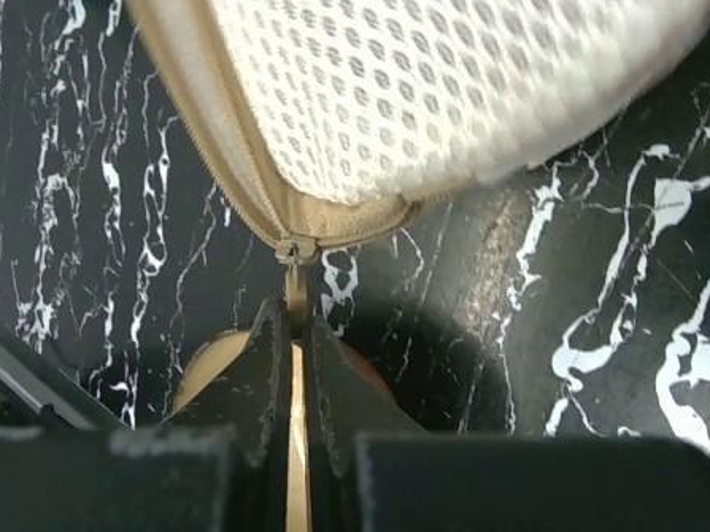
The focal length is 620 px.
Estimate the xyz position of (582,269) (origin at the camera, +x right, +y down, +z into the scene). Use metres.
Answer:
(0.095, 0.001, 0.268)

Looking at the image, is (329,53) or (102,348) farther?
(102,348)

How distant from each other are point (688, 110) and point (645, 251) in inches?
2.20

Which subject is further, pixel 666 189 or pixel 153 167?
pixel 153 167

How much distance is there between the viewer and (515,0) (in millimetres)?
121

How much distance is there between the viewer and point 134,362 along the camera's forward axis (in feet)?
1.462

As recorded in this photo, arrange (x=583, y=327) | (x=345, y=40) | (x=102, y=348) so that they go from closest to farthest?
(x=345, y=40)
(x=583, y=327)
(x=102, y=348)

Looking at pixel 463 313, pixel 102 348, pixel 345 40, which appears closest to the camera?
pixel 345 40

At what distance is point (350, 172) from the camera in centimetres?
12.7

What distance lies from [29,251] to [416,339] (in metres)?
0.383

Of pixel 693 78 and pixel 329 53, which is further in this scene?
pixel 693 78

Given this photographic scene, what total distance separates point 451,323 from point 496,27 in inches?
7.74

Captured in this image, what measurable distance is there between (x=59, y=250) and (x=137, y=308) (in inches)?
4.41

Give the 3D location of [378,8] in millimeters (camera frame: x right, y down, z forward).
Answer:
(5, -50, 121)

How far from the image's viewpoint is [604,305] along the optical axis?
10.38 inches

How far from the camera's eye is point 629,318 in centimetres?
25.9

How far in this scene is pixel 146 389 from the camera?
44.0cm

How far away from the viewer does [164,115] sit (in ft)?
1.352

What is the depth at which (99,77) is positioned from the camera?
45.2 cm

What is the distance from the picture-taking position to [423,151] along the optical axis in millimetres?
125

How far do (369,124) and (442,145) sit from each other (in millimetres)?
15

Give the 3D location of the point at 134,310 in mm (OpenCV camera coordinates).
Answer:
(-161, 32, 442)

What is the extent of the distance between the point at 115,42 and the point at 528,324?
353 mm
